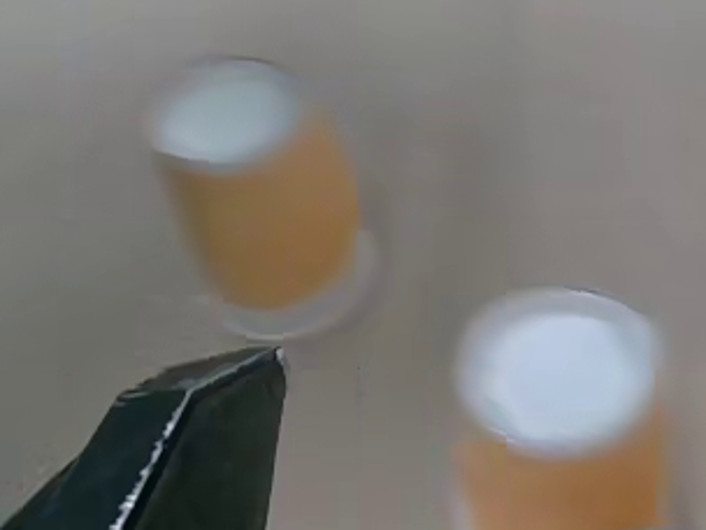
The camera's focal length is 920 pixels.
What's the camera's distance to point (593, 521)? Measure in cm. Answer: 23.3 centimeters.
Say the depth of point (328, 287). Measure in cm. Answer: 34.9 centimeters.
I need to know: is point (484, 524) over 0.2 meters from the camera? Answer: Yep.
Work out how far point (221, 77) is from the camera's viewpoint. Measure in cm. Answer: 33.2 centimeters.
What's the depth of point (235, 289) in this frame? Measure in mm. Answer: 347 millimeters.
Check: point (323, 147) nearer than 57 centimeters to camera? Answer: Yep.
